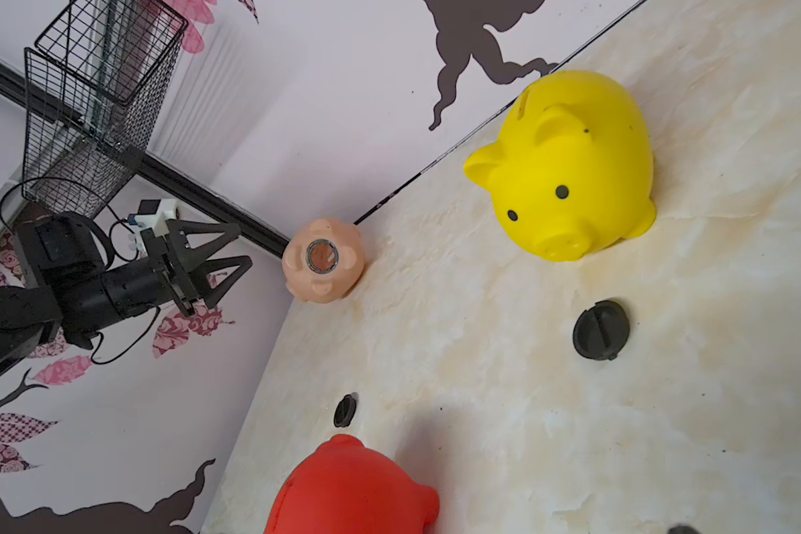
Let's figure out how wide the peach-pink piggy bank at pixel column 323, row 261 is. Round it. 11 centimetres
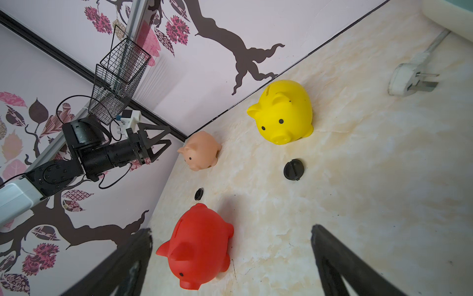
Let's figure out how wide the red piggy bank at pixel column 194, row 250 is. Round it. 11 centimetres
